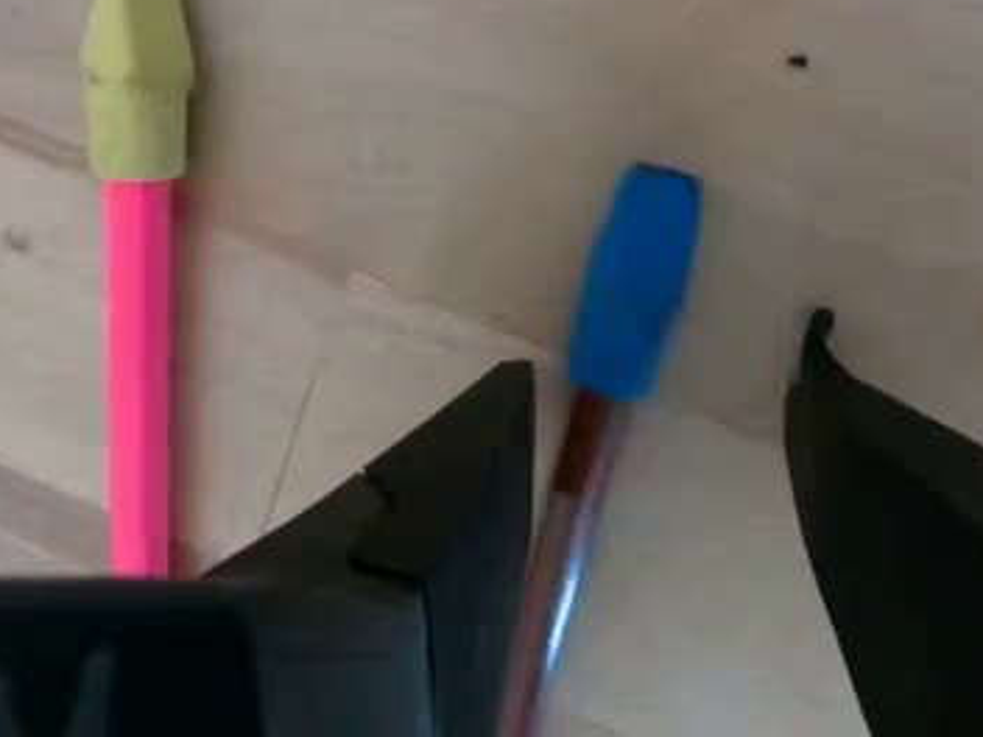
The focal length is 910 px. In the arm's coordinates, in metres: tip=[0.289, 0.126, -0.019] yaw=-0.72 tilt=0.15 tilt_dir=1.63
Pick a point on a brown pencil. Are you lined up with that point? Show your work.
Brown pencil: pixel (576, 487)
Going straight down, the gripper lands at: (661, 392)
Gap right in the picture ≈ -0.010 m
Gap up in the picture ≈ -0.010 m
Picture right, in the arm's axes = (cos(yaw), sin(yaw)) = (cos(-0.72), sin(-0.72)) = (0.752, -0.659)
Picture up, in the arm's axes = (-sin(yaw), cos(yaw)) = (0.659, 0.752)
Move = gap right × picture right + gap up × picture up = -0.010 × (0.752, -0.659) + (-0.010) × (0.659, 0.752) = (-0.014, -0.001) m
Goal = tip + move = (0.289, 0.126) + (-0.014, -0.001) = (0.275, 0.125) m
Distance to move = √((-0.014)² + (-0.001)²) = 0.014 m
Lined up (within 0.02 m)? 0.014 < 0.02, so yes
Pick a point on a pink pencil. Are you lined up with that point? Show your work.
Pink pencil: pixel (135, 336)
Going straight down, the gripper lands at: (661, 392)
Gap right in the picture ≈ -0.060 m
Gap up in the picture ≈ 0.008 m
Picture right, in the arm's axes = (cos(yaw), sin(yaw)) = (cos(-0.72), sin(-0.72)) = (0.752, -0.659)
Picture up, in the arm's axes = (-sin(yaw), cos(yaw)) = (0.659, 0.752)
Move = gap right × picture right + gap up × picture up = -0.060 × (0.752, -0.659) + 0.008 × (0.659, 0.752) = (-0.040, 0.046) m
Goal = tip + move = (0.289, 0.126) + (-0.040, 0.046) = (0.249, 0.172) m
Distance to move = √((-0.040)² + 0.046²) = 0.061 m
Lined up (within 0.02 m)? 0.061 ≥ 0.02, so no
